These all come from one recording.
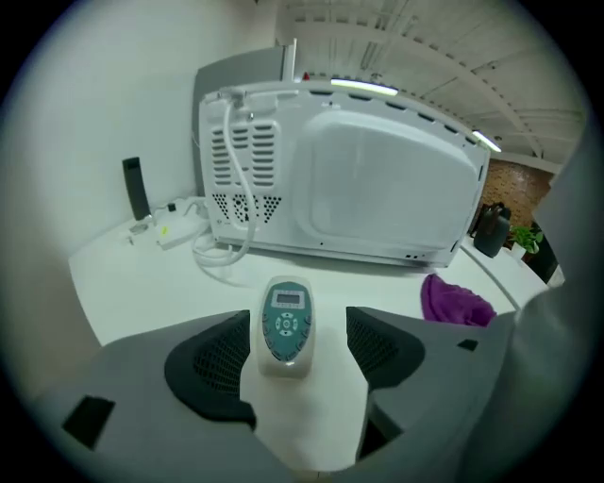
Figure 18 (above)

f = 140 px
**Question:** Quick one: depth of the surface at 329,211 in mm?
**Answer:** 184 millimetres

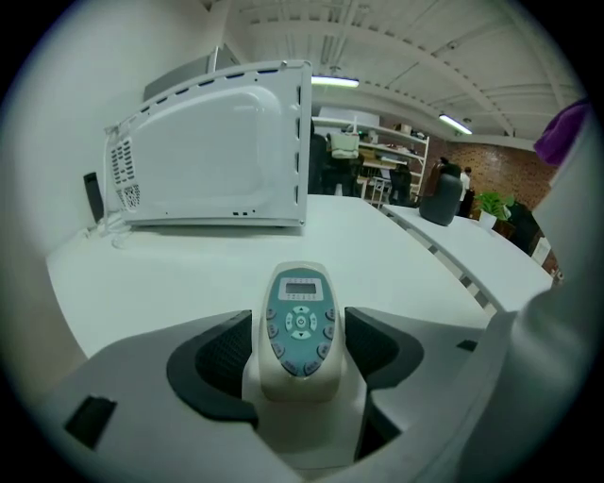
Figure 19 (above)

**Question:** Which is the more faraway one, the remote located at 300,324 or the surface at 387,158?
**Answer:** The surface at 387,158

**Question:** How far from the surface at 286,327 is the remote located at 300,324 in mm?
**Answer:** 8 millimetres

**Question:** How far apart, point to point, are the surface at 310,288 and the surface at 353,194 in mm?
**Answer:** 1823 millimetres

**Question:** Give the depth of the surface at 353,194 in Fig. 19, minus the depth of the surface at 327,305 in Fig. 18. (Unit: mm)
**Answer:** 1514 millimetres

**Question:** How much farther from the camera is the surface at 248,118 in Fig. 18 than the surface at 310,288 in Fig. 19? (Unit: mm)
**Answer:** 45 millimetres

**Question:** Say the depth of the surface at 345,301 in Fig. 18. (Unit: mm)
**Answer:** 181 millimetres

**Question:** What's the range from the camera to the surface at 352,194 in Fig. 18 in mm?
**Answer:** 165 millimetres

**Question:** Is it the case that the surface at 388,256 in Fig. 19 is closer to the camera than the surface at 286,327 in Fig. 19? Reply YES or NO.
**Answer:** NO

